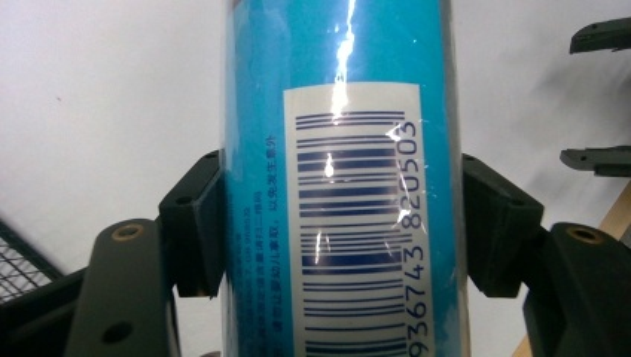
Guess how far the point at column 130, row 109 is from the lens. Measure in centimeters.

23.6 cm

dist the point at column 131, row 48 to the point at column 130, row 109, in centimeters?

4.8 cm

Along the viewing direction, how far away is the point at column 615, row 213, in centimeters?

24.5 cm

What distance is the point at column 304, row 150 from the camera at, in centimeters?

6.7 cm

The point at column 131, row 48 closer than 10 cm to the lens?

no

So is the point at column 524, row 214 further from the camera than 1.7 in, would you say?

yes

